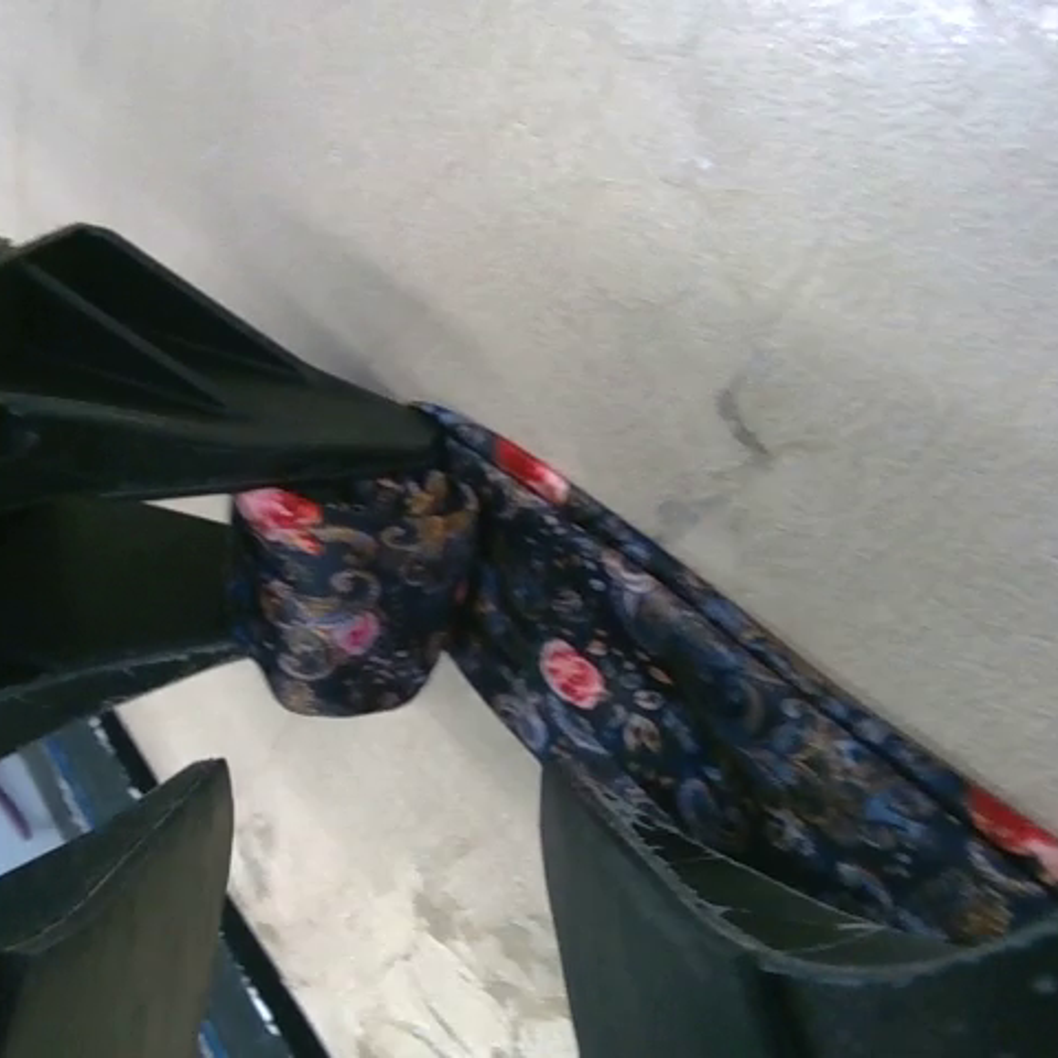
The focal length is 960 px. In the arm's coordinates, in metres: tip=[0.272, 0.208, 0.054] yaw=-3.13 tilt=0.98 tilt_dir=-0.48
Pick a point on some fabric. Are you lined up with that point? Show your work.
Fabric: at (470, 560)
Going straight down, the gripper lands at: (552, 702)
Error right in the image ≈ -0.020 m
Error up in the image ≈ 0.021 m
Image right, in the arm's axes = (cos(yaw), sin(yaw)) = (cos(-3.13), sin(-3.13)) = (-1.000, -0.012)
Image up, in the arm's axes = (-sin(yaw), cos(yaw)) = (0.012, -1.000)
Move = error right × image right + error up × image up = -0.020 × (-1.000, -0.012) + 0.021 × (0.012, -1.000) = (0.020, -0.021) m
New position = tip + move = (0.272, 0.208) + (0.020, -0.021) = (0.292, 0.187) m
Length of the move = √(0.020² + (-0.021)²) = 0.029 m
Lined up (within 0.02 m)? 0.029 ≥ 0.02, so no
